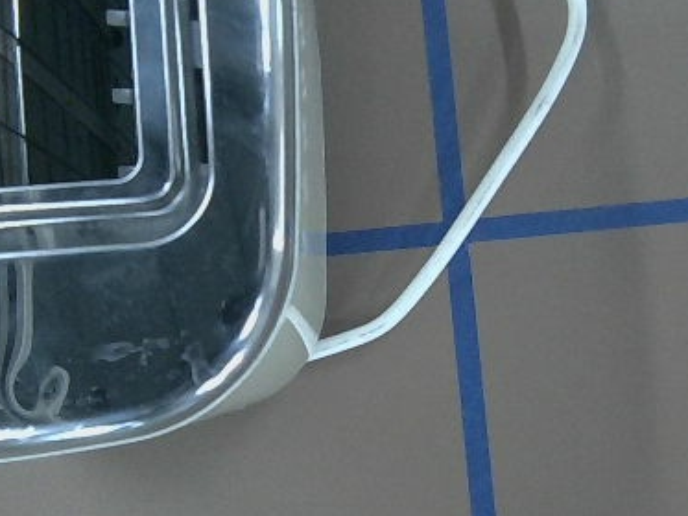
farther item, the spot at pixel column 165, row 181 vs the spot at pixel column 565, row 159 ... The spot at pixel column 565, row 159.
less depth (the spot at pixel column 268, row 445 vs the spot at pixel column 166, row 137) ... The spot at pixel column 166, row 137.
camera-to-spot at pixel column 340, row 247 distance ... 360 mm.
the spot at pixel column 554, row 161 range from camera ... 362 mm.
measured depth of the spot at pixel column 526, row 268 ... 357 mm.
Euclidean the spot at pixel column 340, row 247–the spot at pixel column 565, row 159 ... 100 mm.
